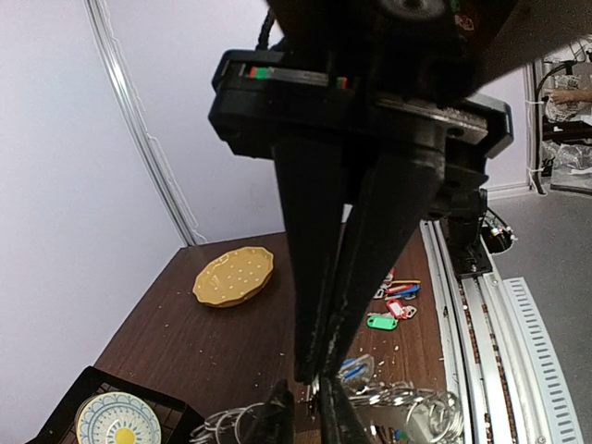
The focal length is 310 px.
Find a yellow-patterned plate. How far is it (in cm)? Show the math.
Location: (235, 277)
Opposite edges: (196, 296), (272, 258)
Size in pixels = √((272 − 196)² + (296 − 258)²) = 85 px
Actual size ≈ 19.0 cm
Distance = focal length × actual size / size in pixels = 310 × 19.0 / 85 = 69.3 cm
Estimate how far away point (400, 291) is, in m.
0.506
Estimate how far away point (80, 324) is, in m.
0.547
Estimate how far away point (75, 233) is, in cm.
57.9
